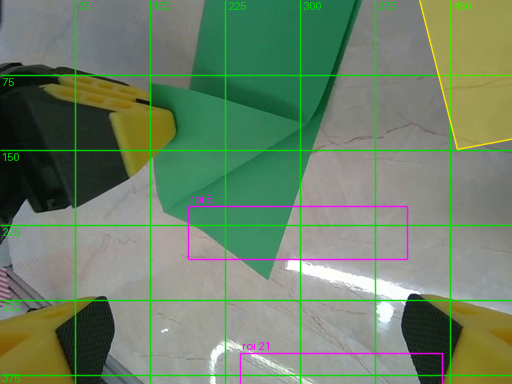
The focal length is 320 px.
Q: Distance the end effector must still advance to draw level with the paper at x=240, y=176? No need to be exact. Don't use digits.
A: Eleven centimetres.
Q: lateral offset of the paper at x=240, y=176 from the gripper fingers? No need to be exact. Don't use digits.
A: One centimetre to the left.
